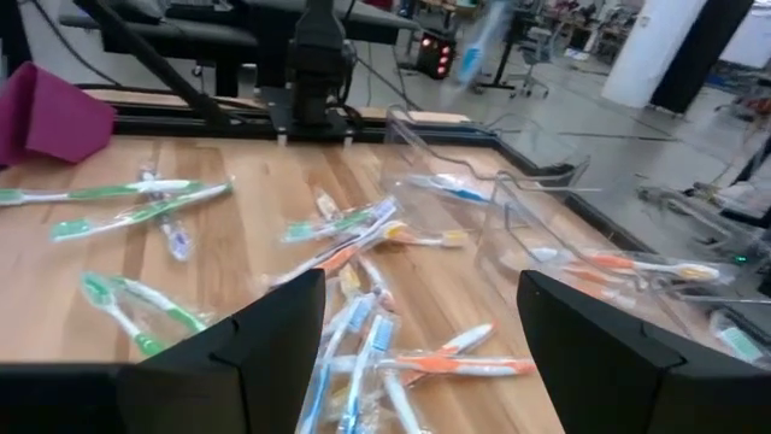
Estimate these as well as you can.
For the fingertips to be even with the toothbrush seen at <98, 291>, the arm must advance 14.3cm.
For the TCP to aim directly at the toothbrush seen at <98, 291>, the required in-plane correction is 21.4cm left and 8.9cm down.
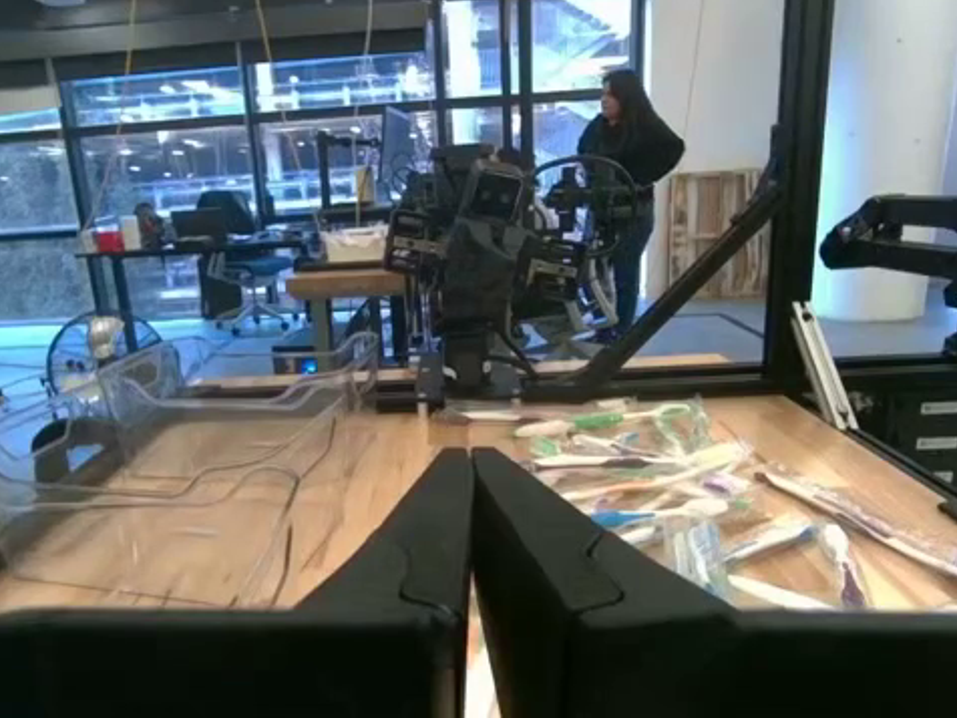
For the fingertips to be even with the toothbrush seen at <837, 546>, the arm must advance 26.9cm.
For the TCP to aim directly at the toothbrush seen at <837, 546>, the required in-plane correction is 27.0cm right and 20.8cm down.
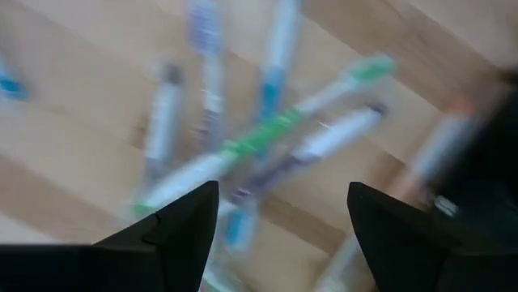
For the fingertips to be even with the blue-and-white toothbrush seen at <283, 35>, the arm must advance 8.8cm.
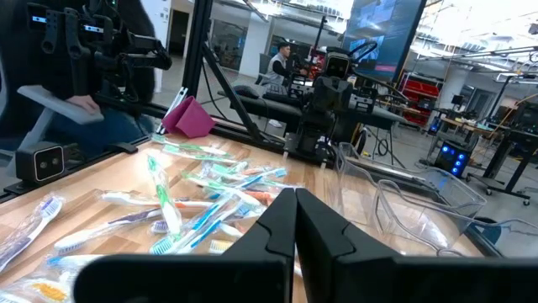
For the fingertips to be even with the toothbrush seen at <71, 242>, the arm must advance 14.2cm.
